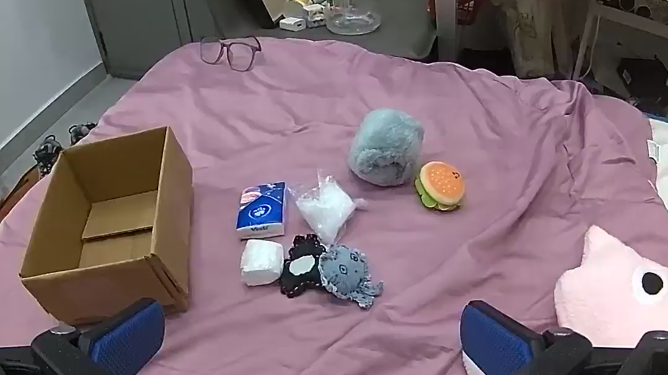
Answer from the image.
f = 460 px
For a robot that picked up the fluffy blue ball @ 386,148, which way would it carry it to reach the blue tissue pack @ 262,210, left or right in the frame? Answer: left
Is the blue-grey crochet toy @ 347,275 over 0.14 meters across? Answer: No.
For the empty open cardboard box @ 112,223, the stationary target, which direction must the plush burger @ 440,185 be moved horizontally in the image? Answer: left
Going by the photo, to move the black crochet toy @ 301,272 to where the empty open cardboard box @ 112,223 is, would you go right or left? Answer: left
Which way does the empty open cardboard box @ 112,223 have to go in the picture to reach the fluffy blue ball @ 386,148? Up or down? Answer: up
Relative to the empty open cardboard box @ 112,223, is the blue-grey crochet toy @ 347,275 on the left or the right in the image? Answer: right
